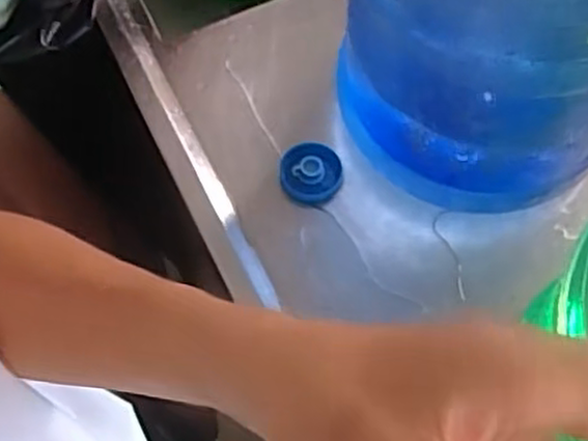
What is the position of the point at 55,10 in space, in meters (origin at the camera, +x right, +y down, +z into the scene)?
(-0.232, -0.205, 0.732)

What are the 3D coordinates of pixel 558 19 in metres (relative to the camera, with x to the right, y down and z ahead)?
(0.152, -0.116, 0.425)

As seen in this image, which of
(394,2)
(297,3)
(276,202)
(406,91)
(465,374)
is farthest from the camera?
(297,3)

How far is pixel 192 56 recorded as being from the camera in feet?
2.48

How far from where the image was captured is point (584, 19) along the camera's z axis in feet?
1.39

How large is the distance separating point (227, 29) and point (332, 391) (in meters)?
0.60

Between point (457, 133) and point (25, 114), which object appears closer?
point (457, 133)

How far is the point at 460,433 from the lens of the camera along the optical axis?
0.22 metres

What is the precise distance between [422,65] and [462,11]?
0.203 ft

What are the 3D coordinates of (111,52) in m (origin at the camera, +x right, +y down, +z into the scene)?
(-0.180, -0.167, 0.746)

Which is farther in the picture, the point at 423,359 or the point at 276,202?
the point at 276,202

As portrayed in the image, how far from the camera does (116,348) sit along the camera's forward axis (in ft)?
1.03

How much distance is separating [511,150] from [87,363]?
0.36 meters

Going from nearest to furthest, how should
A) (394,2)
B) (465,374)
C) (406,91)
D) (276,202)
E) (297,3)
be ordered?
(465,374) < (394,2) < (406,91) < (276,202) < (297,3)

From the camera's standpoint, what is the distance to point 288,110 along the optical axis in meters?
0.72

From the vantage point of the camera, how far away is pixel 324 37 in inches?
29.22

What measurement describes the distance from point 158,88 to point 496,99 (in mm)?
357

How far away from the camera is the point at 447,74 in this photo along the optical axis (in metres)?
0.49

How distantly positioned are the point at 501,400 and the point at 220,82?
0.57 meters

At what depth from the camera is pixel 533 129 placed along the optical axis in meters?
0.54

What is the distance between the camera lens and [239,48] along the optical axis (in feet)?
2.48

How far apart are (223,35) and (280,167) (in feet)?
0.54

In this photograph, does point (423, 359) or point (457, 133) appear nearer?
point (423, 359)
